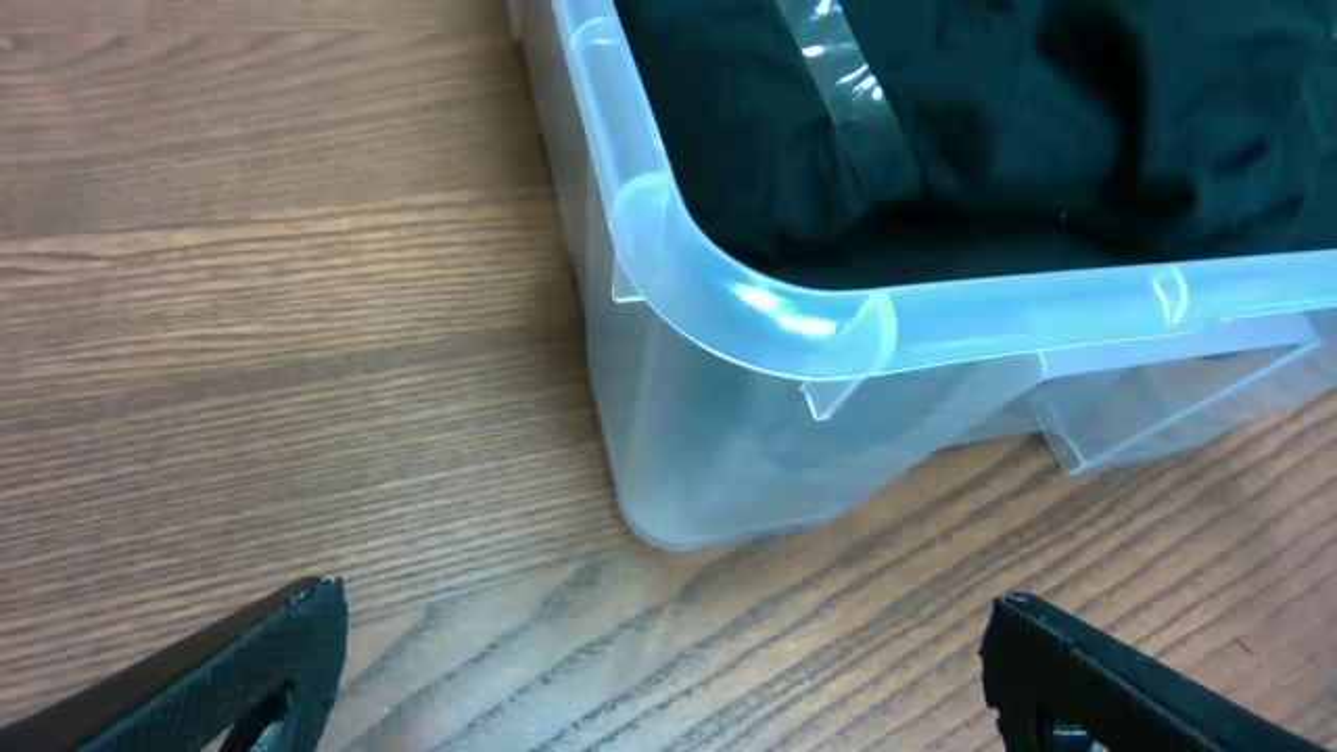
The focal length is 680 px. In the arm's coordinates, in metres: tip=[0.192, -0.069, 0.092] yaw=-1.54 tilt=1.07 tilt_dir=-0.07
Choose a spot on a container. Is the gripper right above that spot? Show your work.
Container: pixel (759, 458)
Spot straight below the gripper: (592, 723)
Offset right in the picture ≈ 0.027 m
Offset up in the picture ≈ 0.047 m
Picture right, in the arm's axes = (cos(yaw), sin(yaw)) = (cos(-1.54), sin(-1.54)) = (0.031, -1.000)
Picture up, in the arm's axes = (-sin(yaw), cos(yaw)) = (1.000, 0.031)
Move = offset right × picture right + offset up × picture up = 0.027 × (0.031, -1.000) + 0.047 × (1.000, 0.031) = (0.048, -0.026) m
New position = tip + move = (0.192, -0.069) + (0.048, -0.026) = (0.240, -0.095) m
Length of the move = √(0.048² + (-0.026)²) = 0.055 m
Lined up (within 0.02 m)? 0.055 ≥ 0.02, so no
